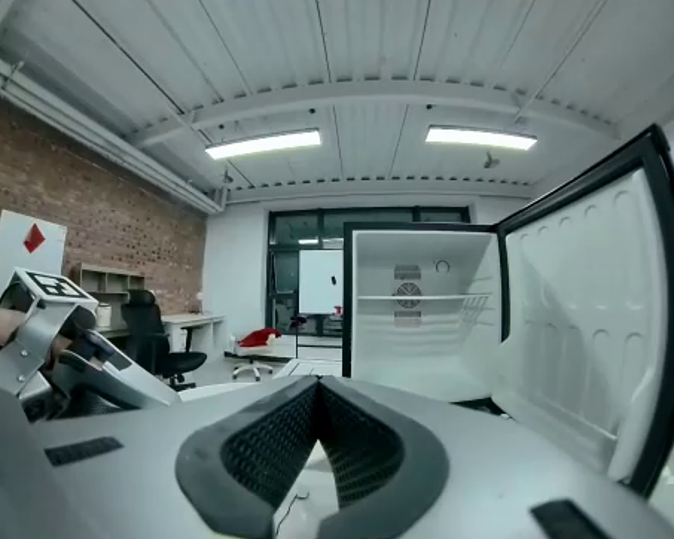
What's farther from the viewpoint: pixel (467,286) or pixel (225,93)?
pixel (225,93)
Estimate depth: pixel (308,188). (in meters) Digits only.
3.56
How far is pixel (395,283) from me, looking through this camera? (in meters) Digits only.
0.72
Find the distance between pixel (380,66) and the camera. (in meters) Digits only.
1.46
